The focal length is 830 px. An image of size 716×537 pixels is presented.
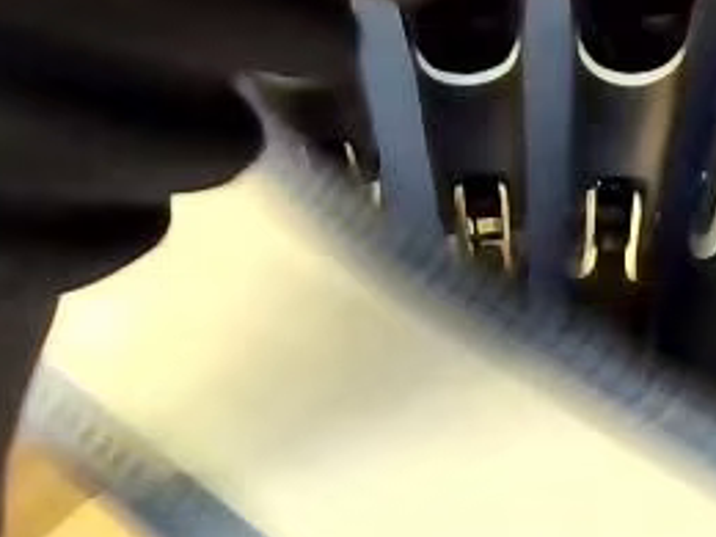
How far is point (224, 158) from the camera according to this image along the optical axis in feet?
0.231

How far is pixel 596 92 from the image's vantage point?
0.111 m

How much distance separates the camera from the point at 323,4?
6.7 centimetres

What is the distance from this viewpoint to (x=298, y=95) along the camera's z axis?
0.344 ft

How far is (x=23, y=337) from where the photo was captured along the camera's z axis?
0.228ft
